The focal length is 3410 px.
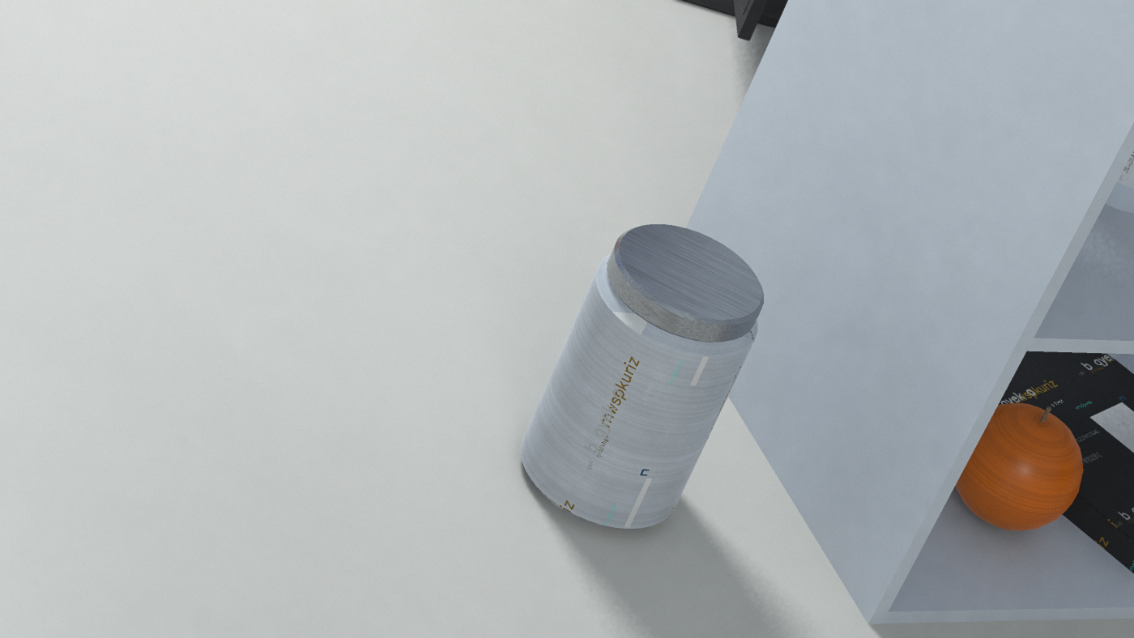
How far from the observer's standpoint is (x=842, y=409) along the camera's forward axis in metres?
1.838

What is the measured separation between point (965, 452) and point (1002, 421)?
141mm

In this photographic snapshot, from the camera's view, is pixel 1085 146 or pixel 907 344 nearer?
pixel 1085 146

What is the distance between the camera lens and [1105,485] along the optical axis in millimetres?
1951

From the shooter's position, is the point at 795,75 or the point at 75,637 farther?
the point at 795,75

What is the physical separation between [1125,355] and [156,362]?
0.649 metres

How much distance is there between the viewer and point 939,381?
176.2cm

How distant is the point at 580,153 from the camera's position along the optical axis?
2.094 m

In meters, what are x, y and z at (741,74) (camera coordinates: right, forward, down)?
(0.115, 2.243, -0.161)

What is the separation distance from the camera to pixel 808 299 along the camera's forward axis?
1.869m

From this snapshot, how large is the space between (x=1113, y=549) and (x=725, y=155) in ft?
1.027

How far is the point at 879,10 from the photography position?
181.8 centimetres

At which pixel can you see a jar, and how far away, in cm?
(642, 376), 173.7 cm

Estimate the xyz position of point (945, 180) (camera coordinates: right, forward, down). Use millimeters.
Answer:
(196, 1762, -72)

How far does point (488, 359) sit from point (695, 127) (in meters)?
0.341

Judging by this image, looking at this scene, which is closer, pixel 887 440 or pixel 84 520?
pixel 84 520

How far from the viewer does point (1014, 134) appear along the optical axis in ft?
5.619

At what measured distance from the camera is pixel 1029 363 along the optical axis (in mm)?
2028
